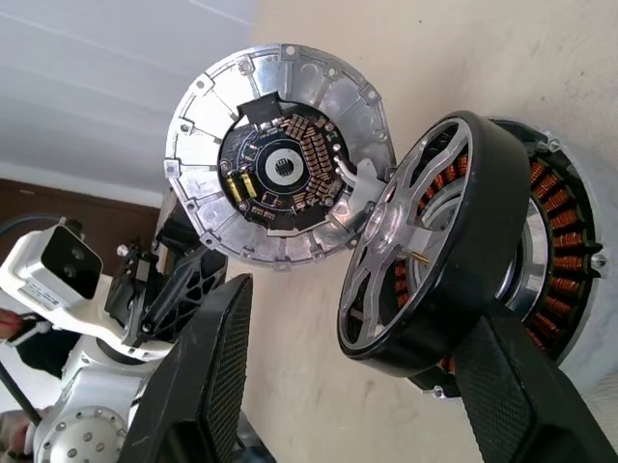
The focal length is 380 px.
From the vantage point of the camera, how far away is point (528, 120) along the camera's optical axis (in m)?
0.14

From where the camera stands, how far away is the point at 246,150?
14.8 centimetres

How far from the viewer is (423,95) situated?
0.20 meters

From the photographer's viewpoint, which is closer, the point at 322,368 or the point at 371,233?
the point at 371,233

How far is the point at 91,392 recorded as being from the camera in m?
0.26

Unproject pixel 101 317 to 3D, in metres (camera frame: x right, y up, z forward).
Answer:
(-0.123, -0.054, 0.231)

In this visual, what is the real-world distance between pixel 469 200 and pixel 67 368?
0.957 ft

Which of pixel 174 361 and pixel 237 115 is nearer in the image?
pixel 174 361

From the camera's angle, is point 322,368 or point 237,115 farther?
point 322,368

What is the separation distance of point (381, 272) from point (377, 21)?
198 millimetres

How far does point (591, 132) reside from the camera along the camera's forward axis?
12.3 cm

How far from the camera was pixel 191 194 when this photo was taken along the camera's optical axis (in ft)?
0.49

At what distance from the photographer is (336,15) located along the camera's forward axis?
0.31m

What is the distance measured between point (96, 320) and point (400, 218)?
0.641 feet

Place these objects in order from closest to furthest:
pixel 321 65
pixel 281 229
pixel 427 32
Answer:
pixel 321 65, pixel 281 229, pixel 427 32

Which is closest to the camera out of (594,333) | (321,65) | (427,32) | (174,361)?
(174,361)

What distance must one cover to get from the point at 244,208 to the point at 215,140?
1.17 inches

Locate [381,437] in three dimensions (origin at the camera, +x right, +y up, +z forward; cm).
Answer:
(3.7, -10.0, 18.2)

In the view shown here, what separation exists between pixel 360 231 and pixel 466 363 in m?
0.09

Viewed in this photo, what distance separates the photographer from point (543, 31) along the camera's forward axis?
14.2cm

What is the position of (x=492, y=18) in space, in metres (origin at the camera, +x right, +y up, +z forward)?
(0.082, 0.092, 0.164)

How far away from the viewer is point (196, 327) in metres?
0.08

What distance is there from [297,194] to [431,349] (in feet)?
0.29
